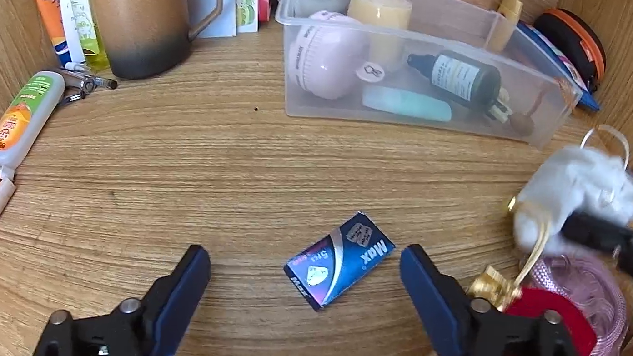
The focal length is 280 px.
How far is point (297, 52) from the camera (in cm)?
14.9
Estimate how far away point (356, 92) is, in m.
0.17
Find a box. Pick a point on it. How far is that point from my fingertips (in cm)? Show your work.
Where the fingertips would meet: at (305, 247), depth: about 13.1 cm
Box: at (340, 258), depth: about 12.4 cm
Forward = object depth - fingertip depth = 12.4 - 13.1 = -0.7 cm
Right of the fingertips: about 1.6 cm
Down from the fingertips: about 0.4 cm
Distance = sqrt(forward^2 + right^2 + down^2) = sqrt((-0.7)^2 + 1.6^2 + 0.4^2) = 1.8 cm
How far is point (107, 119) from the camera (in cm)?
17.9
